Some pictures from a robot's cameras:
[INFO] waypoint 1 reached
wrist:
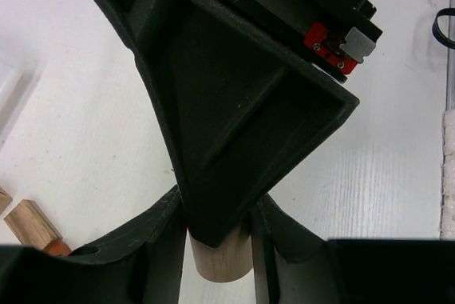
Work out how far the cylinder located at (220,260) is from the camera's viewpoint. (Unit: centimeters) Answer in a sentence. Measured from the camera, the cylinder located at (220,260) is 13.2 cm away.
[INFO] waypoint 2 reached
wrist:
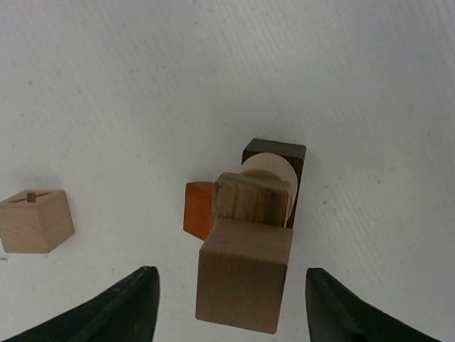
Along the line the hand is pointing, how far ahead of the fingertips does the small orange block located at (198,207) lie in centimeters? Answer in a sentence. In the pointing direction, the distance still to close between the jaws and the small orange block located at (198,207) is 8.7 cm.
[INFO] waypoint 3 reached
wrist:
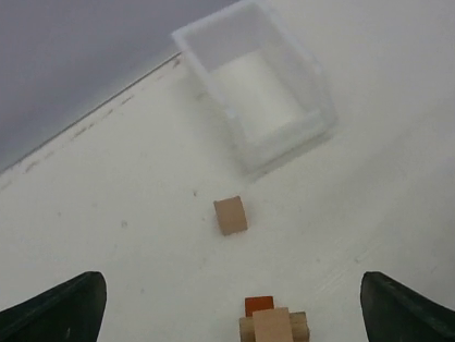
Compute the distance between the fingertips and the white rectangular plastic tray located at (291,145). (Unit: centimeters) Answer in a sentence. From the end effector fingertips to the white rectangular plastic tray located at (291,145) it is 37.5 cm.
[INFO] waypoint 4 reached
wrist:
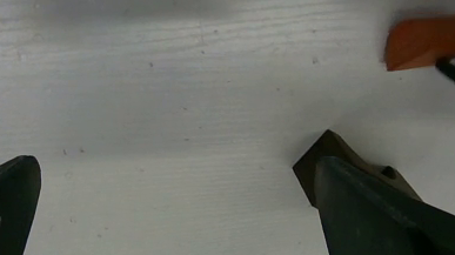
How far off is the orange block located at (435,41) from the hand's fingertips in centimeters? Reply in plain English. Straight-line range from the fingertips to the orange block located at (435,41): 14.3 cm.
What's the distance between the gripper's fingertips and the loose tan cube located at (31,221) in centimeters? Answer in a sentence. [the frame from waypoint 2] The gap from the gripper tips to the loose tan cube located at (31,221) is around 15.4 cm.
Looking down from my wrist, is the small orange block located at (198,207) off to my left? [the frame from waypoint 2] Yes
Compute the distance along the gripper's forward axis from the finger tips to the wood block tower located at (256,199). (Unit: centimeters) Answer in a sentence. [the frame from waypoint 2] Only counting the approach direction, the wood block tower located at (256,199) is forward of the fingertip plane by 4.0 cm.
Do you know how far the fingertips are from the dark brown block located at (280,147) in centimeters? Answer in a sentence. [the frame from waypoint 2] Measured from the fingertips, the dark brown block located at (280,147) is 10.1 cm away.
